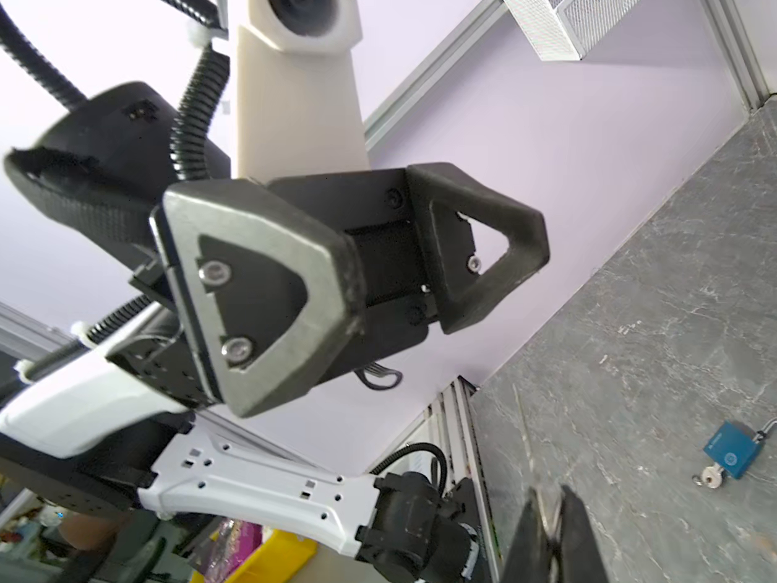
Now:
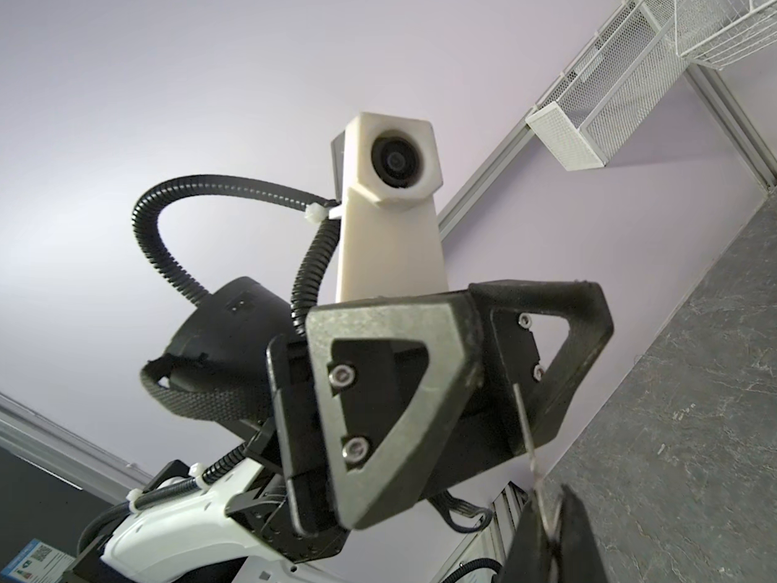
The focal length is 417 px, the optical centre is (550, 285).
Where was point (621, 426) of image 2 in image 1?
[569, 334]
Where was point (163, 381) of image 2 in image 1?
moved
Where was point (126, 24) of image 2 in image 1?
out of view
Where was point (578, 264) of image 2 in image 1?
[543, 166]
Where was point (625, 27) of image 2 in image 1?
out of view
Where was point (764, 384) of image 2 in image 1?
[708, 309]
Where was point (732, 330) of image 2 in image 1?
[687, 253]
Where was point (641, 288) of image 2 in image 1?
[606, 200]
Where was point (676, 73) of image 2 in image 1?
out of view
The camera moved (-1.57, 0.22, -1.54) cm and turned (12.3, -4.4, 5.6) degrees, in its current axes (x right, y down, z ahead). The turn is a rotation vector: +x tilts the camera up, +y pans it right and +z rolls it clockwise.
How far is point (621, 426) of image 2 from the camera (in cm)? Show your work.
Same point in image 1: (569, 334)
Lens distortion: small, but non-square pixels can throw off triangulation
Depth: about 63.9 cm
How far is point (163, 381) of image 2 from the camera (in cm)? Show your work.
Same point in image 1: it moved, so can't triangulate
Depth: about 19.4 cm
